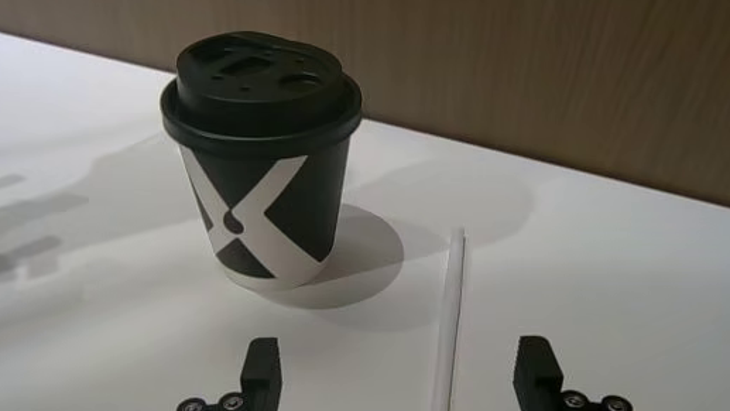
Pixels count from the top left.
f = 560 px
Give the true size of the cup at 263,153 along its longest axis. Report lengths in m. 0.118 metres
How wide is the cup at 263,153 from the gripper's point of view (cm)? 7.9 centimetres
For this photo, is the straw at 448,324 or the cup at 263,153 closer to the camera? the cup
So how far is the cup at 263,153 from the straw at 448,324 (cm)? 13.0 centimetres
